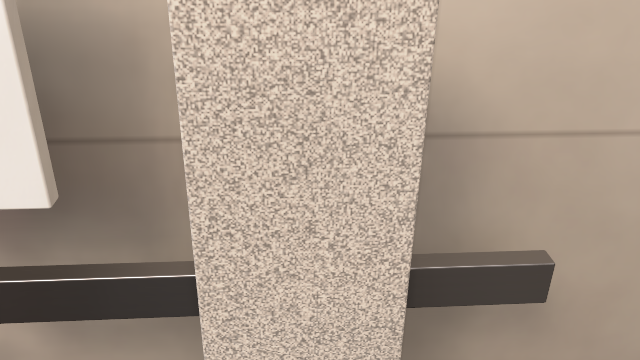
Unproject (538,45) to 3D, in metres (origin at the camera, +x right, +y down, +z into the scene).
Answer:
(0.188, -0.115, 0.484)

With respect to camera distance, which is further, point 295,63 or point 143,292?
point 143,292

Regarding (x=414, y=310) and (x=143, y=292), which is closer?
(x=143, y=292)

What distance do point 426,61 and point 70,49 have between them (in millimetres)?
302

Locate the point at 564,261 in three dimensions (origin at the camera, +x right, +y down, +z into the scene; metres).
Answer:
(0.257, 0.086, 0.593)

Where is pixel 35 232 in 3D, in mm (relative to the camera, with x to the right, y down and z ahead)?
(-267, 49, 529)

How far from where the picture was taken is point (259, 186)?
0.334 metres

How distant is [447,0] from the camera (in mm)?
461

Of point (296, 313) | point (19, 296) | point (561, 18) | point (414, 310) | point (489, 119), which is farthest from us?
point (414, 310)

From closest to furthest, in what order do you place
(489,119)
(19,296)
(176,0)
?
1. (176,0)
2. (19,296)
3. (489,119)

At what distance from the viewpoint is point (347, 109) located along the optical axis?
1.039 feet

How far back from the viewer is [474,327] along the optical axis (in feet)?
2.050

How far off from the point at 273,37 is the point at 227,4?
2.8cm

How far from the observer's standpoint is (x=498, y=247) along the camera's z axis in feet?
1.896

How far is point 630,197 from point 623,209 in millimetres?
14

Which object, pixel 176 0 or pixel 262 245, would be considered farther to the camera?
pixel 262 245

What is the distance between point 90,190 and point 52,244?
0.072 meters

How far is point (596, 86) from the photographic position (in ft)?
1.659

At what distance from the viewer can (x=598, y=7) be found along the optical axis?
473 mm

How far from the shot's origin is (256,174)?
33.1 cm

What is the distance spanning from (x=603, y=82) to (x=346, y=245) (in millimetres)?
307

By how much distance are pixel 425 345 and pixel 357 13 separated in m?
0.445

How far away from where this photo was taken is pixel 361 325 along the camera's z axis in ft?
1.277
